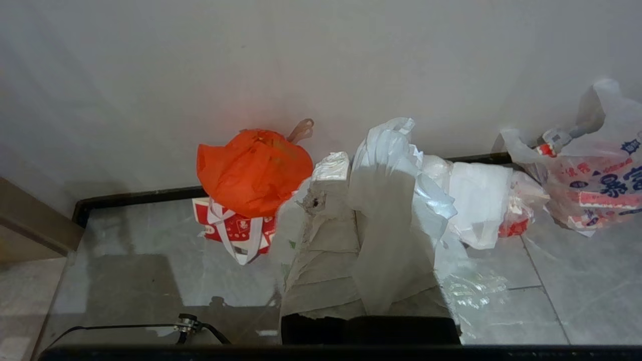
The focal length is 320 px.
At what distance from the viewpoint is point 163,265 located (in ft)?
2.78

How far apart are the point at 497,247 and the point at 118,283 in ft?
3.20

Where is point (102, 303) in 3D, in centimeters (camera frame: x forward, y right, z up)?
(80.2, -54.6, -29.7)

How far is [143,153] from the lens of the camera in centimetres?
79.4

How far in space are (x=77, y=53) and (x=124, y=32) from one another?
10.2cm

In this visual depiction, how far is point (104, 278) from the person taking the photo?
32.98 inches

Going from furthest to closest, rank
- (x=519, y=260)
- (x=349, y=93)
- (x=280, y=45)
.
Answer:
1. (x=519, y=260)
2. (x=349, y=93)
3. (x=280, y=45)

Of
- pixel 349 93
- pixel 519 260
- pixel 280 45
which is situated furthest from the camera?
pixel 519 260

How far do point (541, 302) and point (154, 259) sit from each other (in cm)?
96.8

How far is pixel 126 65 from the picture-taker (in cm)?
58.8

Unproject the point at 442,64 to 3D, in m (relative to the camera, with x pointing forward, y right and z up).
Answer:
(0.649, 0.242, 0.239)

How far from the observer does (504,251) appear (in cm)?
82.3

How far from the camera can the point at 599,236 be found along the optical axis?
83.3cm

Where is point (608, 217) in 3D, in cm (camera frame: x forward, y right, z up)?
(78.0, 69.6, -8.2)

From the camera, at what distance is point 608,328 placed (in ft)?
2.35

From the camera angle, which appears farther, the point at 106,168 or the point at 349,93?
the point at 106,168

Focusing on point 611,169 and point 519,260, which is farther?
point 519,260

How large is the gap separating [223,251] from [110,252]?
0.32 metres

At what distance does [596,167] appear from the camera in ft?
2.40

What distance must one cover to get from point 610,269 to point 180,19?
3.551 ft

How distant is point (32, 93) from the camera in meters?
0.62

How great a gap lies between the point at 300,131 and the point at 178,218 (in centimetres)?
45.5

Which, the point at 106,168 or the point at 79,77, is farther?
the point at 106,168
